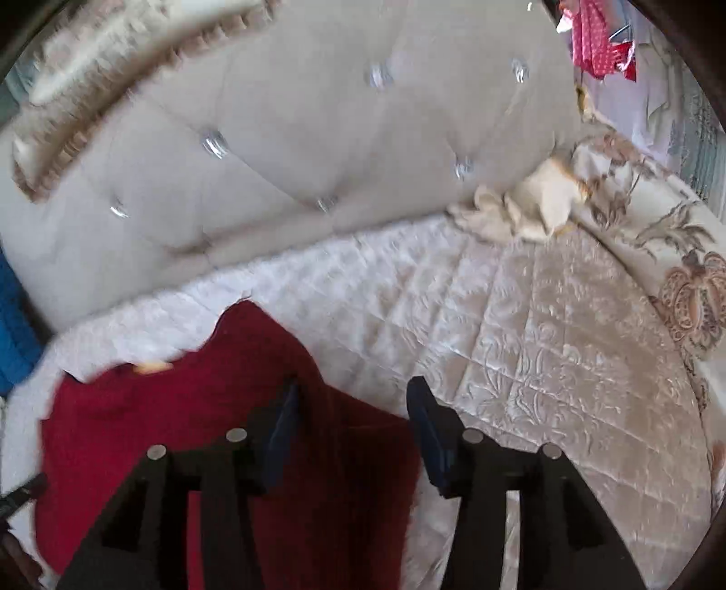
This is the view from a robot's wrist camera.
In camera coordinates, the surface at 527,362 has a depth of 15.7 centimeters.
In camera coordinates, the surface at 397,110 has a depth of 20.2 centimeters.
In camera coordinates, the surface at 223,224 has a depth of 25.8 centimeters.
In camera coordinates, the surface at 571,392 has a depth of 13.3 centimeters.
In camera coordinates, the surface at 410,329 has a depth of 19.6 centimeters.
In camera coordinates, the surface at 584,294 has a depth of 18.2 centimeters.
